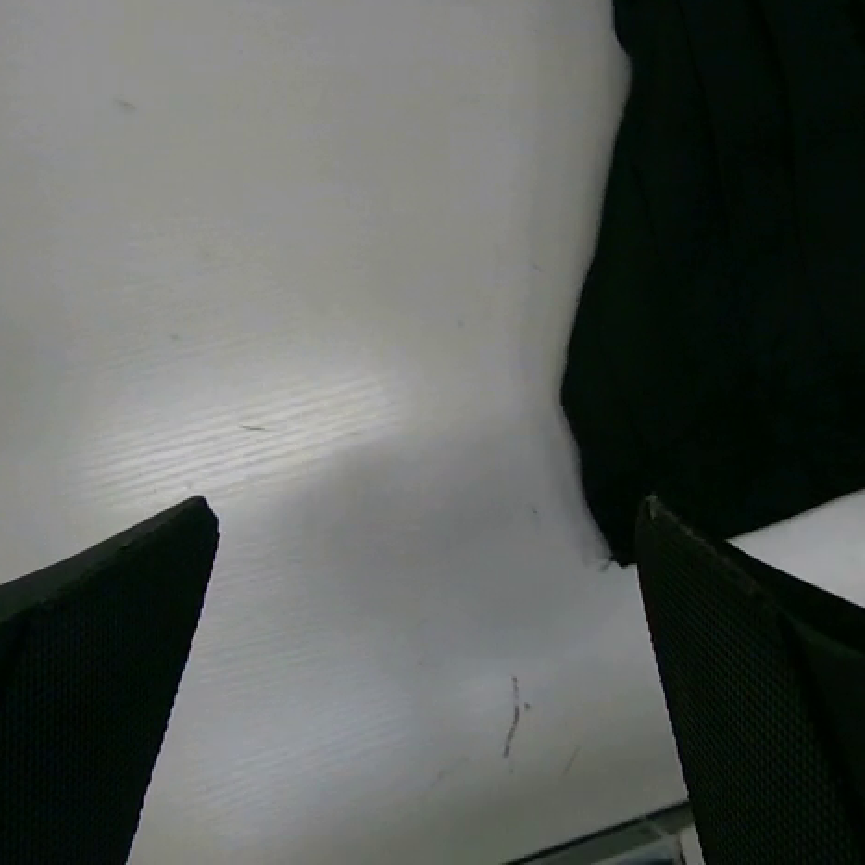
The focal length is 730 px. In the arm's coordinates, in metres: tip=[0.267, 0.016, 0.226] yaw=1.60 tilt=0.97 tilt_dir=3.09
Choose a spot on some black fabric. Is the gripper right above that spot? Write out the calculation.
Black fabric: at (810, 313)
Going straight down, the gripper lands at: (389, 498)
Gap right in the picture ≈ 0.222 m
Gap up in the picture ≈ 0.099 m
Picture right, in the arm's axes = (cos(yaw), sin(yaw)) = (cos(1.60), sin(1.60)) = (-0.029, 1.000)
Picture up, in the arm's axes = (-sin(yaw), cos(yaw)) = (-1.000, -0.029)
Move = gap right × picture right + gap up × picture up = 0.222 × (-0.029, 1.000) + 0.099 × (-1.000, -0.029) = (-0.105, 0.219) m
Goal = tip + move = (0.267, 0.016) + (-0.105, 0.219) = (0.162, 0.235) m
Distance to move = √((-0.105)² + 0.219²) = 0.243 m
Lined up (within 0.02 m)? 0.243 ≥ 0.02, so no
